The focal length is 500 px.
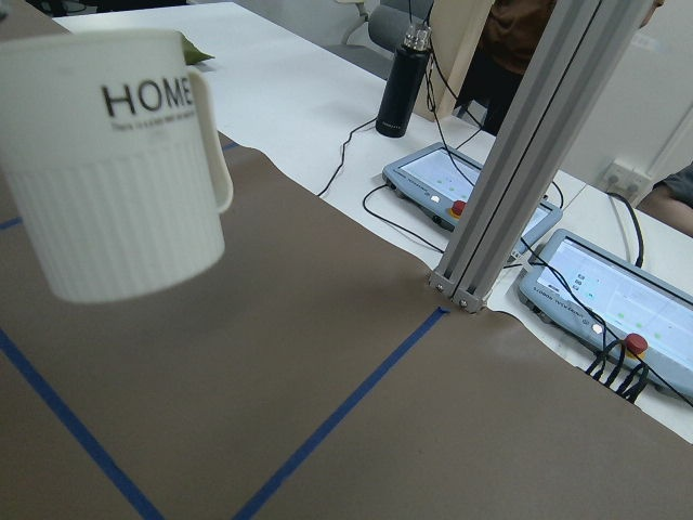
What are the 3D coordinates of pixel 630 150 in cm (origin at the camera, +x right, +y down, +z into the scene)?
(120.7, -46.2, 213.3)

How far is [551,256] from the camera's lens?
2.737 ft

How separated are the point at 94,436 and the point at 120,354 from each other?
7.9 cm

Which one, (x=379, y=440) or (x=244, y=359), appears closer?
(x=379, y=440)

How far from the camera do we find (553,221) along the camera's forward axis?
0.92 m

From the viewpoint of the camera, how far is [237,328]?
1.634 ft

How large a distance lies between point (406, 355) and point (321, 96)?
0.84m

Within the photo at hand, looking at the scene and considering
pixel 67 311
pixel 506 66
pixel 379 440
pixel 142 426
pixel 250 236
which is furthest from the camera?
pixel 506 66

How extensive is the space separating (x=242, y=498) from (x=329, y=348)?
0.546ft

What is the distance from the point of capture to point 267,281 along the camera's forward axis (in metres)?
0.56

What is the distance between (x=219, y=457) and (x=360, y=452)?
11.7 centimetres

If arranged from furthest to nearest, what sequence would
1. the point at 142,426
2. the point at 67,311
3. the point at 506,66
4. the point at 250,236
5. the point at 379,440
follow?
the point at 506,66 → the point at 250,236 → the point at 67,311 → the point at 379,440 → the point at 142,426

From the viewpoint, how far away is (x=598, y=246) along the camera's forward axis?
88.3 cm

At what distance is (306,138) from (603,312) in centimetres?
63.5

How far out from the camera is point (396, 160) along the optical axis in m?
0.97

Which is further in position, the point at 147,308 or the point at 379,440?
the point at 147,308

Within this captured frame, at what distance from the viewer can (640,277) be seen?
0.85 metres

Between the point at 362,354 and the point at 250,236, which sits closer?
the point at 362,354

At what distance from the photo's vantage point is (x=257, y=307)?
0.52 m

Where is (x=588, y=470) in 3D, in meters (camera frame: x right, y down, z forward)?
(0.221, 0.195, 0.459)

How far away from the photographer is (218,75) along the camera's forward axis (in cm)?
116.2

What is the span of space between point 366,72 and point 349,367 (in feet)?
3.51

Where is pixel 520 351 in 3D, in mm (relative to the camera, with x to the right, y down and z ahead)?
(191, 103, 554)
